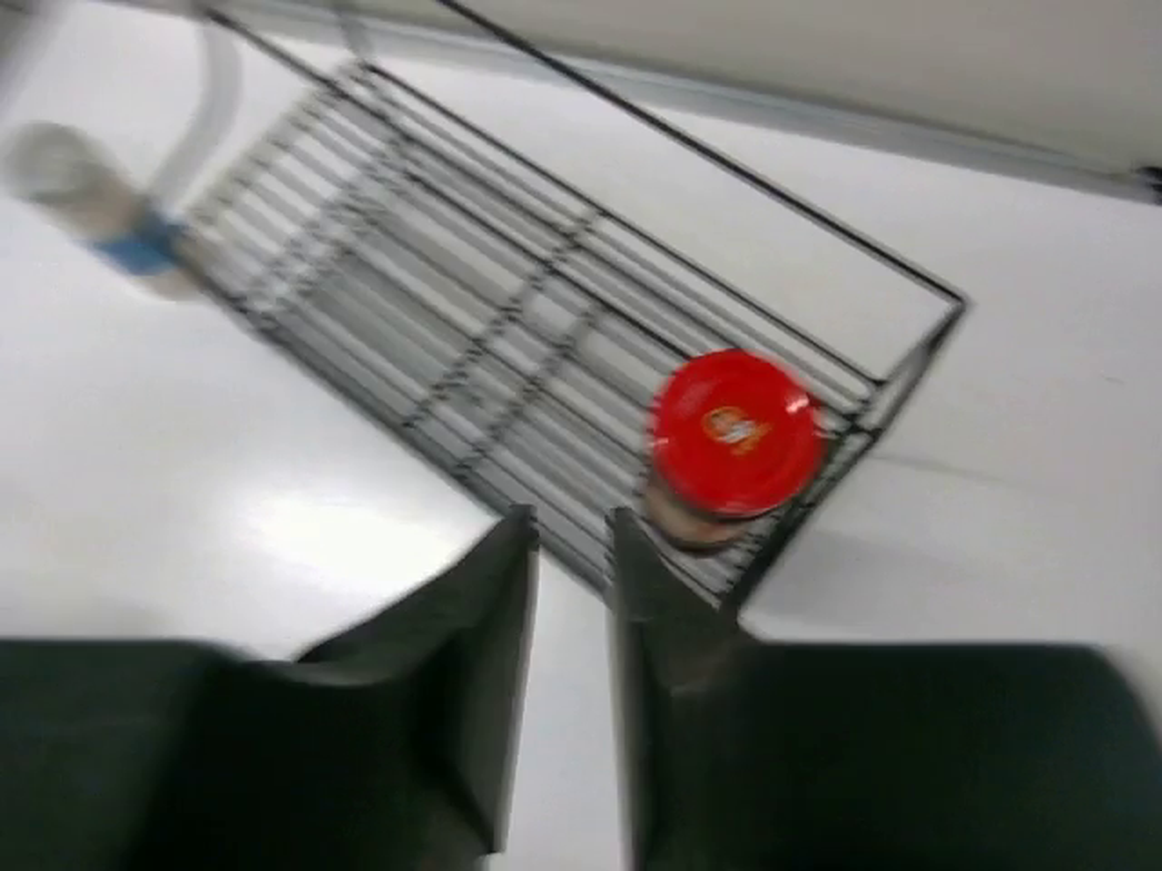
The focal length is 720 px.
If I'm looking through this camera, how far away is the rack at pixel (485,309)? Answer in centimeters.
Approximately 59 centimeters.

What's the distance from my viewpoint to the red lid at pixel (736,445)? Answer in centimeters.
27 centimeters.

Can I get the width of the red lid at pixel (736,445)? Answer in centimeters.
Maybe 6 centimeters.

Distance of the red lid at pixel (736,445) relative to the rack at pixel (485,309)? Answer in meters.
About 0.37 meters apart.

